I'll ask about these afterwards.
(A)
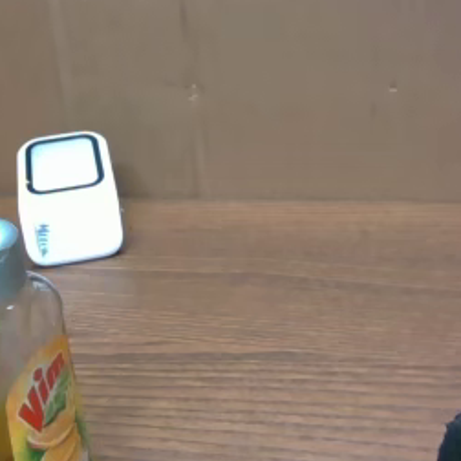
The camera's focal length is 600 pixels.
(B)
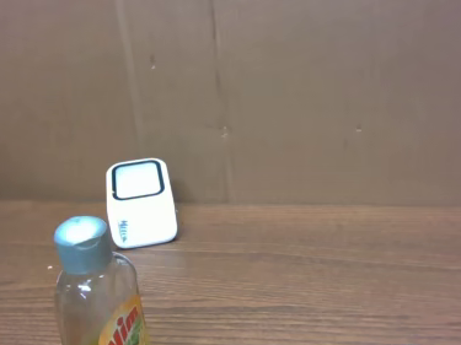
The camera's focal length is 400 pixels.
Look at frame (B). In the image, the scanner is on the left.
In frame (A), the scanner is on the left.
